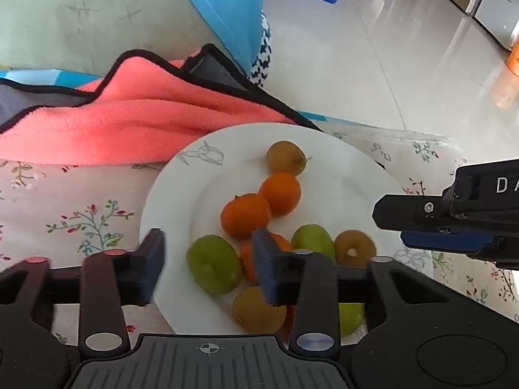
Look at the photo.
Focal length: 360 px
Could you tell me the width of the green fruit at (211, 257) (millimeters)? Return JSON. Answer: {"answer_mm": 27}
From the camera, how far is the brown fruit at (353, 246) (millimeters)? Return JSON. Answer: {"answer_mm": 206}
Based on this photo, what's the distance between the orange at (248, 213) and the white plate at (343, 185) (millimeters)? Return JSON. Answer: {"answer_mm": 98}
